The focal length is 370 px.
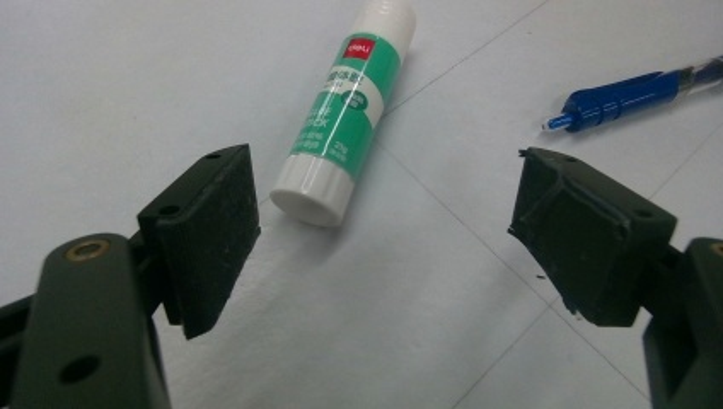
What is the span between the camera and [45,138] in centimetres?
15.3

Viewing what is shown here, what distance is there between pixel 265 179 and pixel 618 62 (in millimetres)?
161

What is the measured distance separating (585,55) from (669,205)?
75 millimetres

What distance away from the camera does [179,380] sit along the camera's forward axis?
112 mm

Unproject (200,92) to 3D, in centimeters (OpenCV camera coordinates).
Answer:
(-7.1, -4.9, 16.2)

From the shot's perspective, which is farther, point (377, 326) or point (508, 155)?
point (508, 155)

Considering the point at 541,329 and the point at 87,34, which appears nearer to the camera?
the point at 541,329

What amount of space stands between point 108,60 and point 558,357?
0.724 feet

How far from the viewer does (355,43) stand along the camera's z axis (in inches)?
5.42

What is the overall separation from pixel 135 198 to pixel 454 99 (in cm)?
13.3

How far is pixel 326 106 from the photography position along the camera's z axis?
126mm

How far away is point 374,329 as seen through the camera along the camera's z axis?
11.8 cm

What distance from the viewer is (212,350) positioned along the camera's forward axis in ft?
0.380

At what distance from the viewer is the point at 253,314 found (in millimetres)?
121

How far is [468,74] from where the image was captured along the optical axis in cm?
16.2

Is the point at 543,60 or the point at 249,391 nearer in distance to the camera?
the point at 249,391

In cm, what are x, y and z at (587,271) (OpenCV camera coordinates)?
(4.7, 1.4, 7.7)
